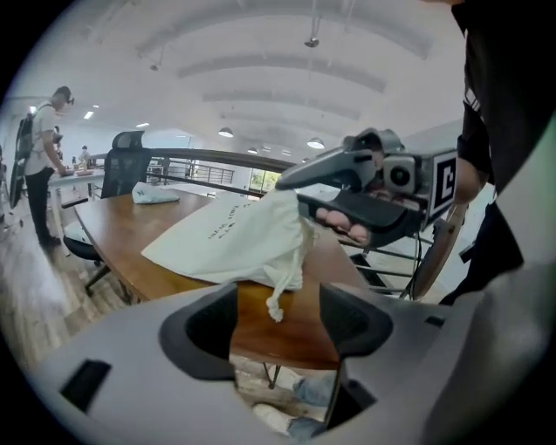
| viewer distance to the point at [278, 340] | 5 inches |
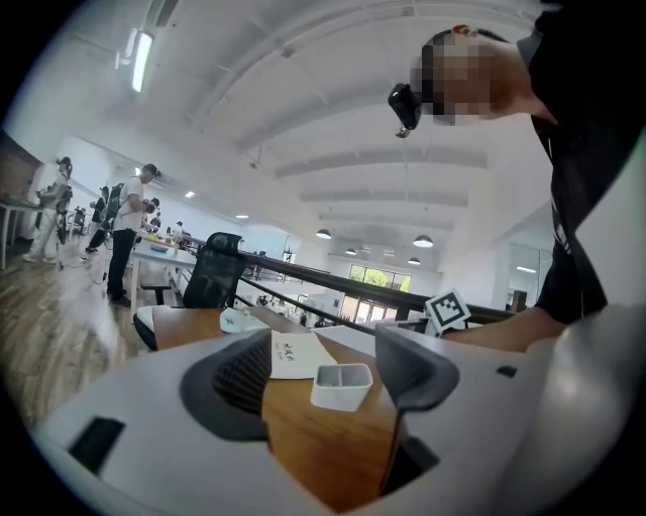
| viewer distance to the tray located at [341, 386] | 10 inches |
